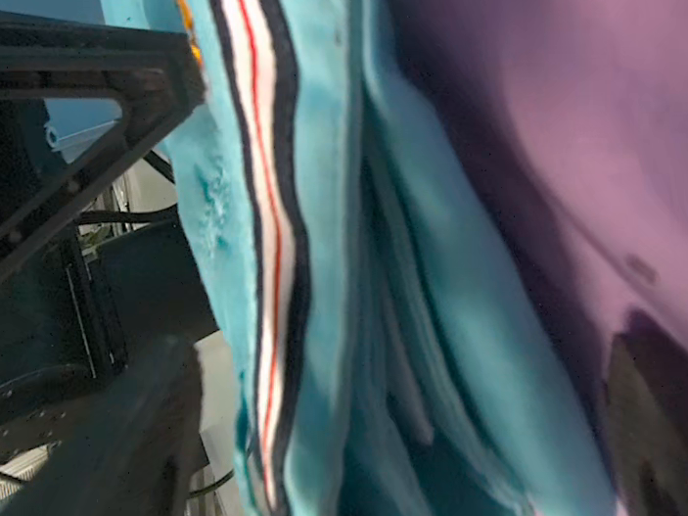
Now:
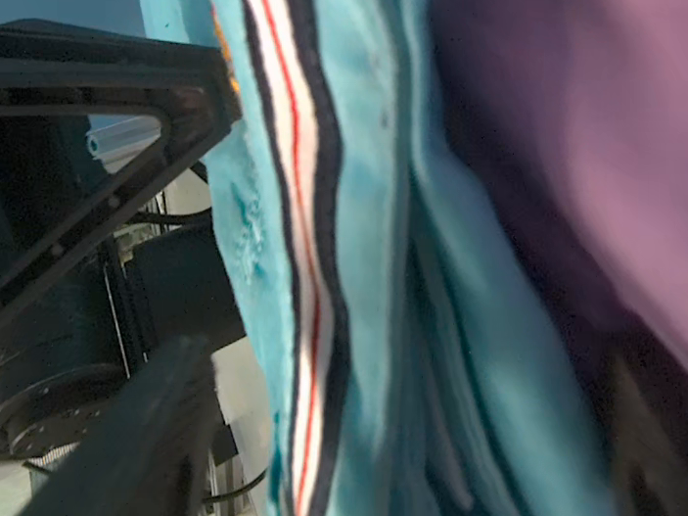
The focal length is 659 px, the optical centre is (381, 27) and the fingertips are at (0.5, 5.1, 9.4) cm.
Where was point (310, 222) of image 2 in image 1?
[269, 154]
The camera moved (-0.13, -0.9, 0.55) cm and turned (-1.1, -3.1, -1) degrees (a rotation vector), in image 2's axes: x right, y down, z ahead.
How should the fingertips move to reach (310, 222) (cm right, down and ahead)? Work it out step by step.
Same point in image 1: (269, 154)
Lens distortion: small
Without the rotation = (269, 154) rotated by (1.1, 3.1, 1) degrees = (304, 138)
Shift in y = 138 - 222 = -84 px
Pixels from centre = 138 - 27 = 111 px
Depth = (focal length * move down - pixels from centre * move ahead) / shift = (659 * (-0.9) - 111 * 0.55) / (-84) = (-593.1 - 61.05) / (-84) = -654.15 / (-84) = 7.8 cm
Right of the camera = (x - centre x) * depth / focal length = (310 - 381) * 7.8 / 659 = -0.8 cm
Down from the camera = (y - centre y) * depth / focal length = (222 - 27) * 7.8 / 659 = 2.3 cm
From the fingertips = (right, down, depth) - fingertips = (-0.8, 2.3, 7.8) - (0.5, 5.1, 9.4) = (-1.3, -2.8, -1.6) cm
Is that point where the fingertips would close? no
